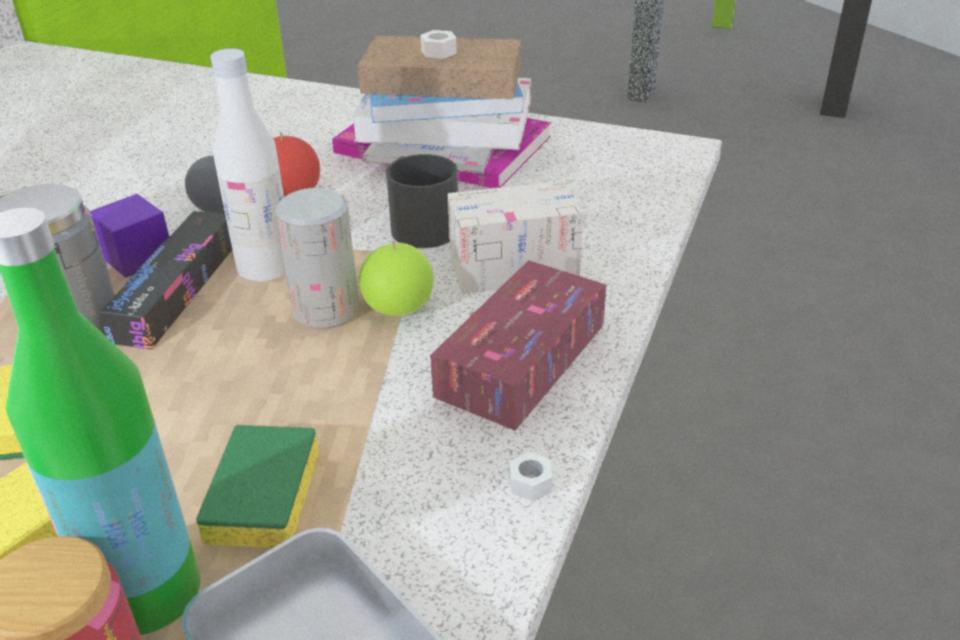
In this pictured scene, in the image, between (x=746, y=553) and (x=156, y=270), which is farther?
(x=746, y=553)

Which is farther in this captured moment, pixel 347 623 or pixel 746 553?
pixel 746 553

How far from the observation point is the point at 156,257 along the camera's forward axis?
3.110 feet

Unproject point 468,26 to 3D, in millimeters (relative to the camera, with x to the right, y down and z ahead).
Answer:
(-47, -1194, 3830)

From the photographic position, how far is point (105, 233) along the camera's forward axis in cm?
97.1

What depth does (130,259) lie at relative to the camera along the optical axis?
3.222 ft

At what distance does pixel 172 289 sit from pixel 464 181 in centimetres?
39.0

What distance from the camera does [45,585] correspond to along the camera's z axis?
1.765ft

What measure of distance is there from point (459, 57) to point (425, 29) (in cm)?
280.6

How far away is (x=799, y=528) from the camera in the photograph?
66.66 inches

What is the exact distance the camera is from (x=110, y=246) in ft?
3.21

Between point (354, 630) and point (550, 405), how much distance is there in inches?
10.67

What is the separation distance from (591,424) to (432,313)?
216 millimetres

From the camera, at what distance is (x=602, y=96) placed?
324.5 cm

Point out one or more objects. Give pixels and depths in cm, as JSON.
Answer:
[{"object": "box", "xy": [513, 232], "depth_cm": 92.5}, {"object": "sponge", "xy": [259, 486], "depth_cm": 70.8}]

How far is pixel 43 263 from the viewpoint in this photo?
494 millimetres

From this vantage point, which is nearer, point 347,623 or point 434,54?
point 347,623

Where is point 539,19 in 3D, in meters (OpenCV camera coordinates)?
(0.245, -1.239, 3.883)
